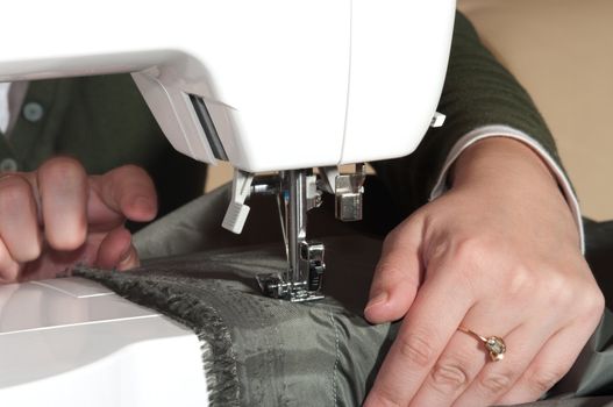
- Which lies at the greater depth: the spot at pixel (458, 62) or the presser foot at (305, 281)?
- the spot at pixel (458, 62)
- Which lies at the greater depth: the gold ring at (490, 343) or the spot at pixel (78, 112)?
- the spot at pixel (78, 112)
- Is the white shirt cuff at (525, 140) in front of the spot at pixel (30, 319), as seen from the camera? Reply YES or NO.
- NO
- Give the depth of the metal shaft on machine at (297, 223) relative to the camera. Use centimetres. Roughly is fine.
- 73 cm
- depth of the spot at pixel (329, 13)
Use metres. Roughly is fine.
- 0.68 m
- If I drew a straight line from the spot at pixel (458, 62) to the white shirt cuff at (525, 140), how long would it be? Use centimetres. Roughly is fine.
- 12 cm
